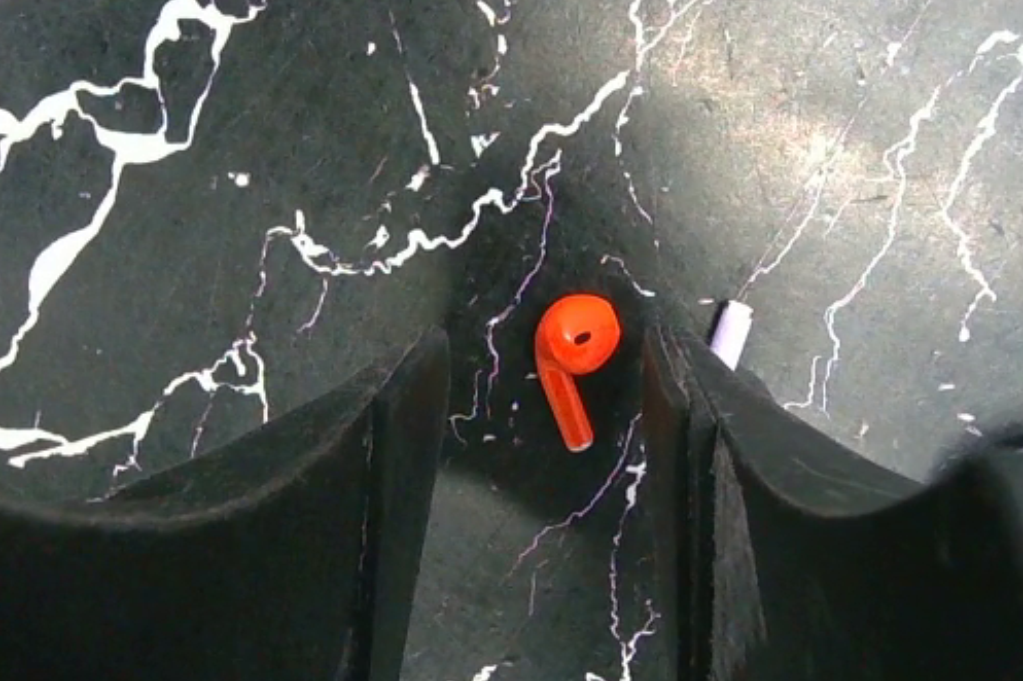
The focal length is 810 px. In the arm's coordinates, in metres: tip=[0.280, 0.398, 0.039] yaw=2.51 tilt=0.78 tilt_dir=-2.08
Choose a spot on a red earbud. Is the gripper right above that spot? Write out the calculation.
Red earbud: at (573, 354)
Going straight down, the gripper lands at: (553, 326)
Offset right in the picture ≈ 0.004 m
Offset up in the picture ≈ -0.004 m
Picture right, in the arm's axes = (cos(yaw), sin(yaw)) = (cos(2.51), sin(2.51)) = (-0.807, 0.590)
Picture up, in the arm's axes = (-sin(yaw), cos(yaw)) = (-0.590, -0.807)
Move = offset right · picture right + offset up · picture up = 0.004 · (-0.807, 0.590) + (-0.004) · (-0.590, -0.807) = (-0.001, 0.006) m
Target = tip + move = (0.280, 0.398) + (-0.001, 0.006) = (0.279, 0.404) m
Length of the move = √((-0.001)² + 0.006²) = 0.006 m
Lined up (within 0.02 m)? 0.006 < 0.02, so yes
